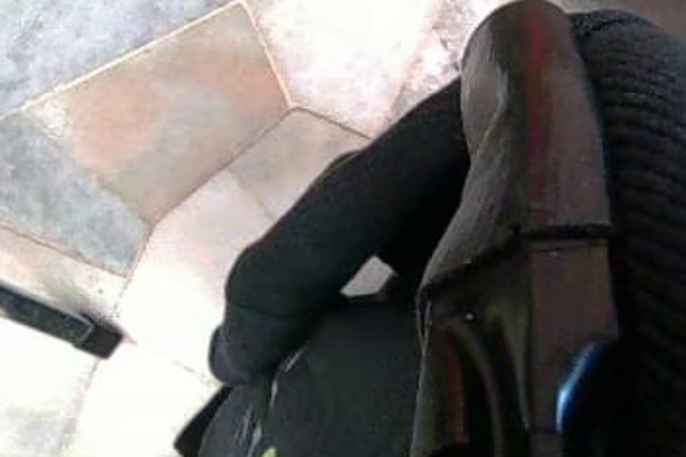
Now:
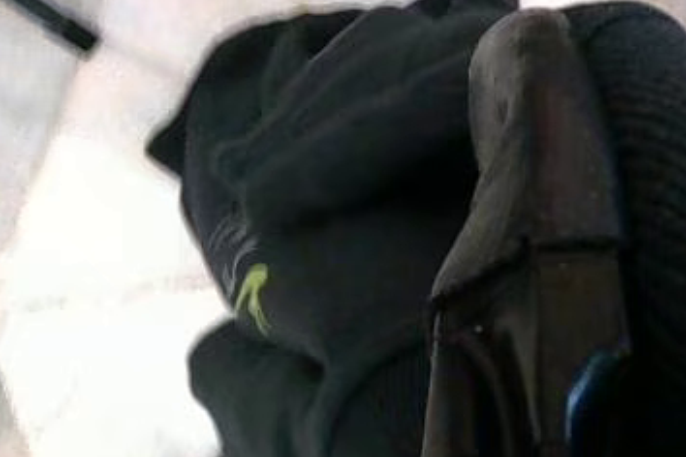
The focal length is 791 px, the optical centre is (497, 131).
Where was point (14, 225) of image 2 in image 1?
out of view
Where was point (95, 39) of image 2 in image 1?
[117, 339]
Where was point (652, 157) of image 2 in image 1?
on the gripper
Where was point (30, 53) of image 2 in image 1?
[45, 352]
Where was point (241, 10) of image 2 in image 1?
hidden
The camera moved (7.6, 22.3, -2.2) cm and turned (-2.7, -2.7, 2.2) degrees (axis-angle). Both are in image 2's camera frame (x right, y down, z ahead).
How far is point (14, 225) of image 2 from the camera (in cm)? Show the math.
Match in image 1: out of view, so can't triangulate
Depth ≈ 63.1 cm
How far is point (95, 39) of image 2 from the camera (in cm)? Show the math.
Match in image 1: (117, 339)
Lens distortion: small
Without the rotation = (117, 339) rotated by (2.7, 2.7, -2.2) degrees = (173, 309)
Parallax in y = 309 - 39 = 270 px
Pixels from centre = 309 - 131 = 178 px
Depth = (focal length * move down - pixels from centre * move ahead) / parallax = (791 * 22.3 - 178 * (-2.2)) / 270 = (17639.3 - (-391.6)) / 270 = 18030.9 / 270 = 66.8 cm
